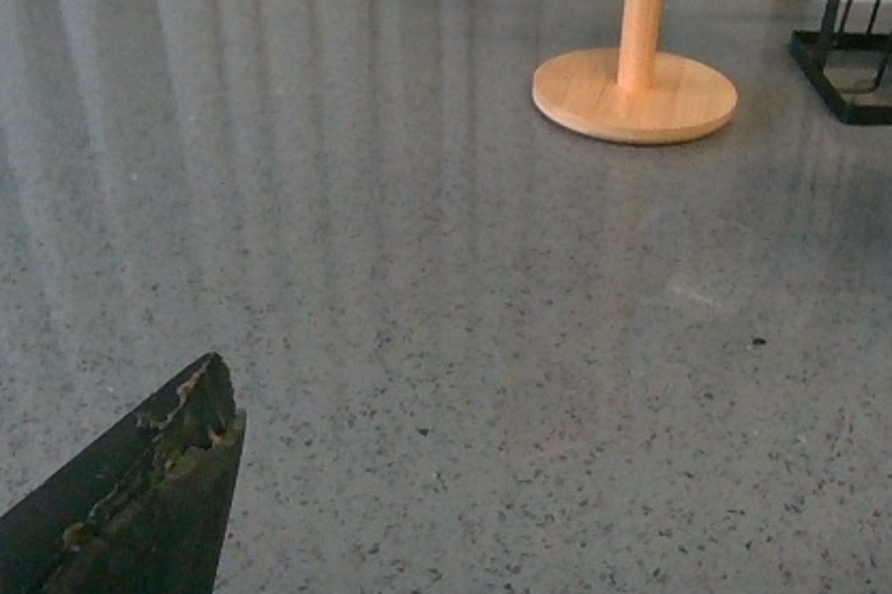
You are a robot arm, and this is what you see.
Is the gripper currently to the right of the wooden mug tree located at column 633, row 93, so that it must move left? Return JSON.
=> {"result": false}
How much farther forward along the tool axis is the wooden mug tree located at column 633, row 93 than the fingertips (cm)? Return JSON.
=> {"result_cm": 41.1}
